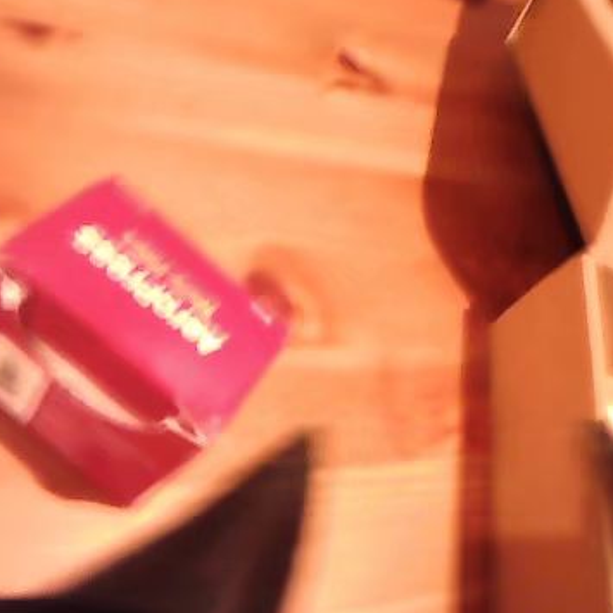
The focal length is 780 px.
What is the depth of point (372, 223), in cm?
34.6
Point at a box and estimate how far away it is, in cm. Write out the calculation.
Location: (116, 344)
Opposite edges: (2, 247), (221, 429)
Span in the image = √((221 - 2)² + (429 - 247)²) = 285 px
Actual span ≈ 6.6 cm
Depth = focal length · actual span / span in the image = 780 · 6.6 / 285 = 18.1 cm
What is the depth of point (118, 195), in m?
0.204
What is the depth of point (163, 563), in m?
0.084
